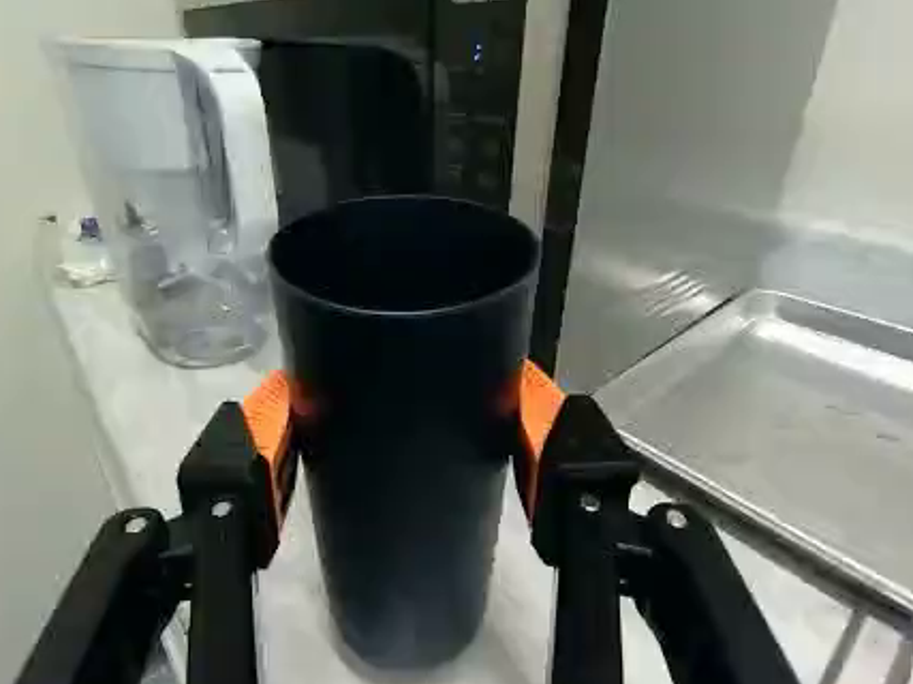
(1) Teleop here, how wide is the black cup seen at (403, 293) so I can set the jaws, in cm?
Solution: Roughly 6.5 cm
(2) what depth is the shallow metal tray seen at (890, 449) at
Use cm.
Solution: Roughly 34.6 cm
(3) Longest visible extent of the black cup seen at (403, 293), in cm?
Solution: Roughly 17.4 cm
